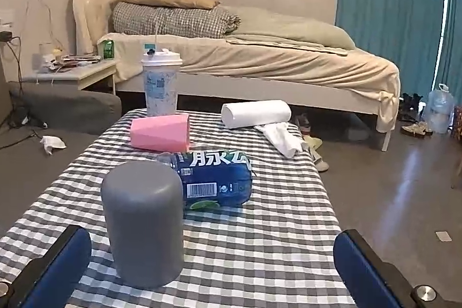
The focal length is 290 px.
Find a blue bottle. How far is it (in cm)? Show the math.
Pixel: (219, 182)
Opposite edges: (205, 150), (208, 201)
Apparent span = sqrt((208 - 205)^2 + (201 - 150)^2) = 51 px
True span ≈ 6.1 cm
Depth = focal length * true span / apparent span = 290 * 6.1 / 51 = 34.7 cm
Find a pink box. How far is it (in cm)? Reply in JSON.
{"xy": [160, 132], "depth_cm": 46.2}
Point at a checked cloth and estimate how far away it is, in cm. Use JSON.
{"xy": [214, 300], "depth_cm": 23.1}
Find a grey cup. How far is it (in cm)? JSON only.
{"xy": [143, 224], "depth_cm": 21.1}
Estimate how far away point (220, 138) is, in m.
0.557
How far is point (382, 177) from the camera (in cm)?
145.4
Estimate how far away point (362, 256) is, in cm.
8.3
